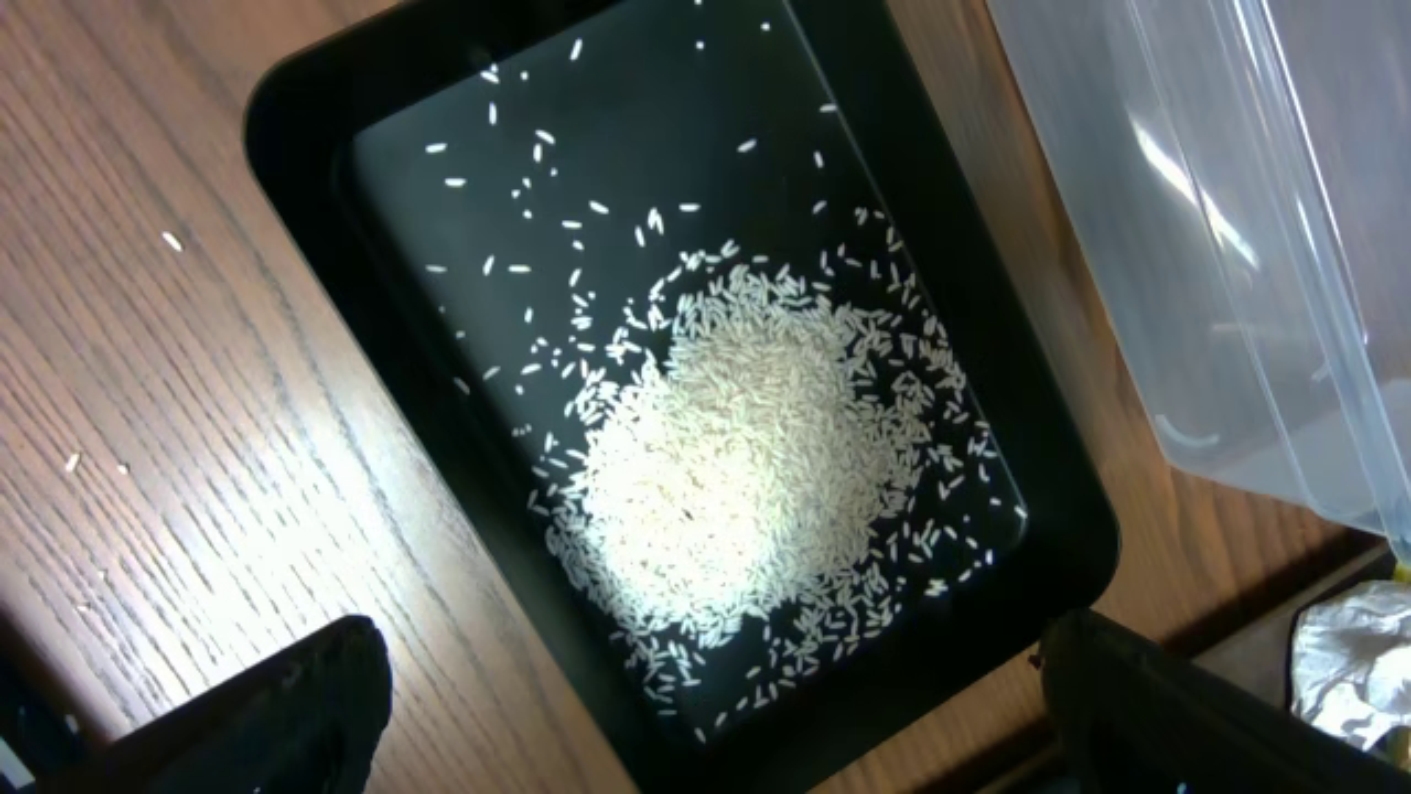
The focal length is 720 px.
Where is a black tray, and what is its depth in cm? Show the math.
Location: (336, 157)
Opposite edges: (450, 484), (957, 169)
Size in pixels = sqrt((957 - 450)**2 + (484 - 169)**2) = 597 px
Real size ~ 19.4 cm
Depth = focal length * real size / size in pixels = 720 * 19.4 / 597 = 23.4 cm
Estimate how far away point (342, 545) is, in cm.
24.1
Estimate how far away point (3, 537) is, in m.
0.22
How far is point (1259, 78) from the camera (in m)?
0.18
